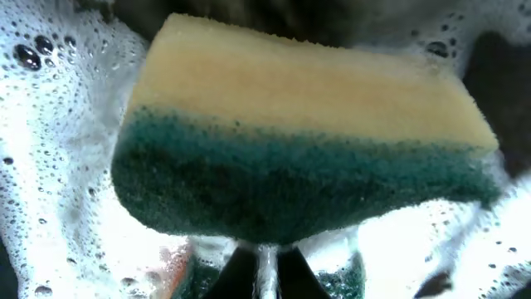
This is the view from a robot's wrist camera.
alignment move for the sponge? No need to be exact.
Right 1 centimetre, up 5 centimetres.
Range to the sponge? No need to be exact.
6 centimetres.
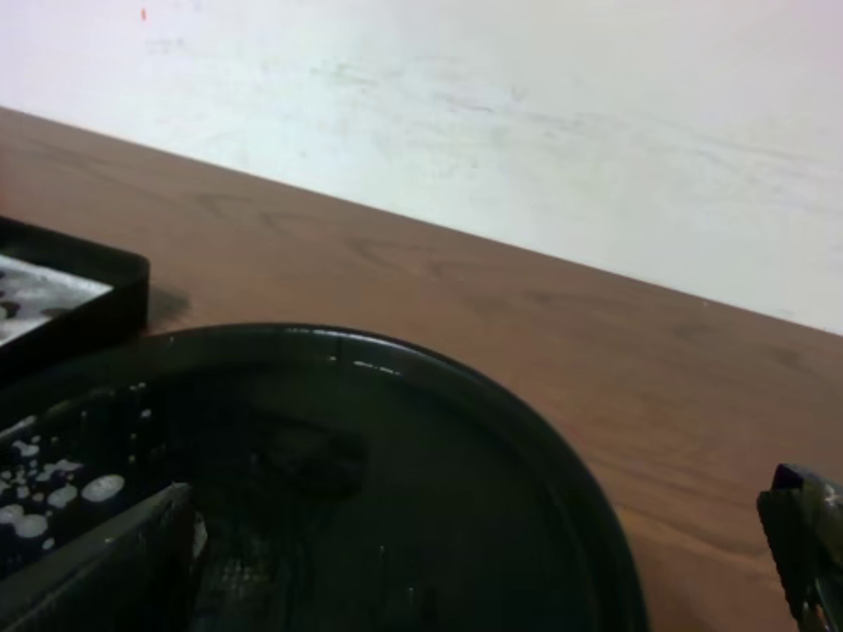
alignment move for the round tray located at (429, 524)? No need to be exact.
Left 2 centimetres, down 15 centimetres.
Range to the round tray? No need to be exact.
29 centimetres.
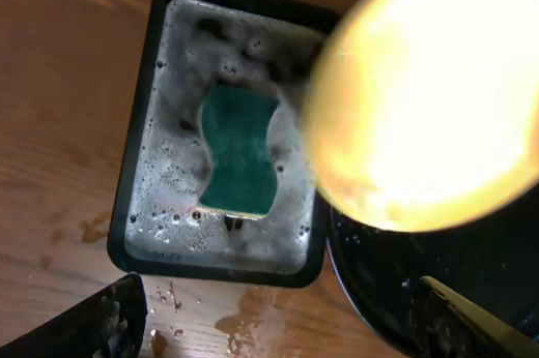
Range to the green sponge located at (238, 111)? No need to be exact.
31 centimetres.
